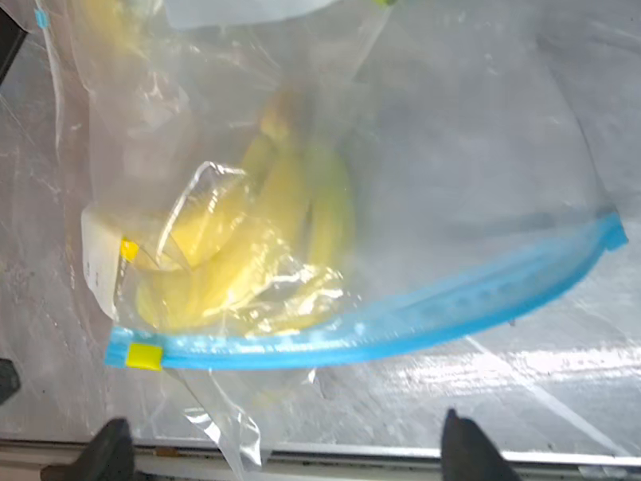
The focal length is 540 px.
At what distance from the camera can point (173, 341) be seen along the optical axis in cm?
22.5

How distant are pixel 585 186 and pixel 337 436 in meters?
0.229

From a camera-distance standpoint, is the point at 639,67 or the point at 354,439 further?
the point at 354,439

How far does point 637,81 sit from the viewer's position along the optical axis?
0.250m

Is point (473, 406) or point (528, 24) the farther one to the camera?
point (473, 406)

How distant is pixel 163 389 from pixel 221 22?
0.363 metres

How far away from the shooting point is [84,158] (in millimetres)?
509

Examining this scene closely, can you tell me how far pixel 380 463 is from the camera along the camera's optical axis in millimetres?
383

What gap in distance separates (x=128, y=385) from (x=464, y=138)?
0.397 metres

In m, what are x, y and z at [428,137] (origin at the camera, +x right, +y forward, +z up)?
(0.062, 0.312, 0.058)

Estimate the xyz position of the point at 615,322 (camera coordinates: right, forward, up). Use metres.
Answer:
(0.144, 0.281, -0.035)

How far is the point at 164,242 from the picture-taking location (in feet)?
1.054

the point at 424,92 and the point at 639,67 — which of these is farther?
the point at 424,92

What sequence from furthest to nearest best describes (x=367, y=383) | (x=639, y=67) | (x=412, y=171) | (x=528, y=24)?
(x=367, y=383), (x=412, y=171), (x=528, y=24), (x=639, y=67)

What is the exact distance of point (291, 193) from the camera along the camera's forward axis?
1.021 ft

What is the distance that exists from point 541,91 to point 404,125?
7.8 centimetres

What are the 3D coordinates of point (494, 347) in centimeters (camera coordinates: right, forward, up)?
(9.6, 31.9, -5.2)

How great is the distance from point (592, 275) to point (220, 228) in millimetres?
196

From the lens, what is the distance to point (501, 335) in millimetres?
316

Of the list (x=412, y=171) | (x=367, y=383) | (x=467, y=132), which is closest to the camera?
(x=467, y=132)

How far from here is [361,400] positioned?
0.380 m

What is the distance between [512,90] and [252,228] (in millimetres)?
157

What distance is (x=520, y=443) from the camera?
12.75 inches
